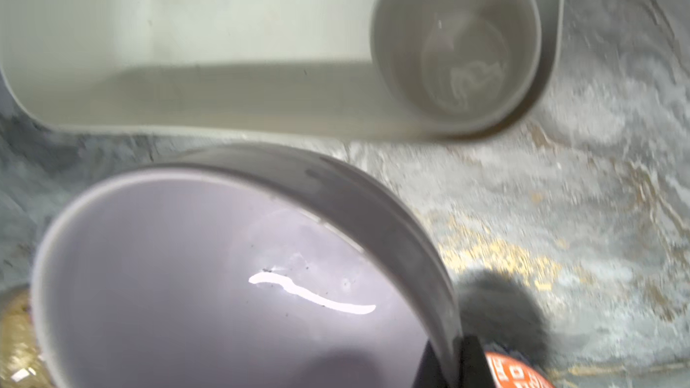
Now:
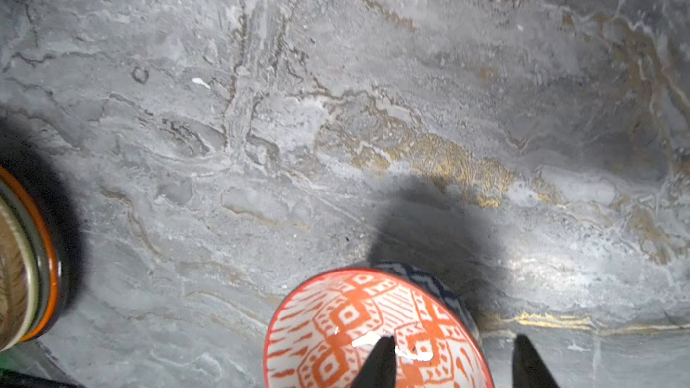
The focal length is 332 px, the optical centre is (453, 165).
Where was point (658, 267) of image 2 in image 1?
[666, 323]
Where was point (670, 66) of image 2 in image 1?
[660, 190]
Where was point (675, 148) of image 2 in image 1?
[669, 242]
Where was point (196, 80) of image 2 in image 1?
hidden
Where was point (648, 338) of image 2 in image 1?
[665, 375]
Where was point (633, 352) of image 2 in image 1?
[656, 387]
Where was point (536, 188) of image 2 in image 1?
[577, 274]
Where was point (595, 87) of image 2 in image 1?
[613, 204]
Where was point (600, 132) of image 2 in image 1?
[619, 233]
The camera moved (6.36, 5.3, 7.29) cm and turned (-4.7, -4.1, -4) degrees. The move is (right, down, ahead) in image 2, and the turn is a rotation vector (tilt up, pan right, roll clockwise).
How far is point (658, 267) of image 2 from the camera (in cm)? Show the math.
In image 1: (666, 323)
Lens distortion: small, but non-square pixels can throw off triangulation
Depth ≈ 17.1 cm
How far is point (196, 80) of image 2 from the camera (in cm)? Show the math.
In image 1: hidden, so can't triangulate
Depth ≈ 21.9 cm
